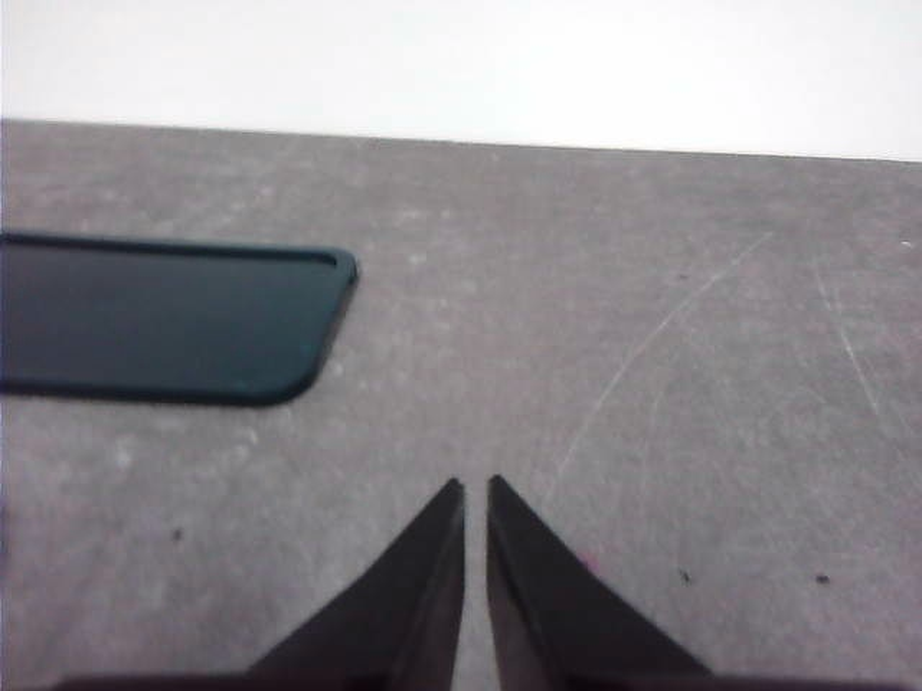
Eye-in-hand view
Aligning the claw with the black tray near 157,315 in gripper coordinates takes 18.2 cm left and 4.9 cm down.
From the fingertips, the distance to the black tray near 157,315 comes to 31.6 cm.
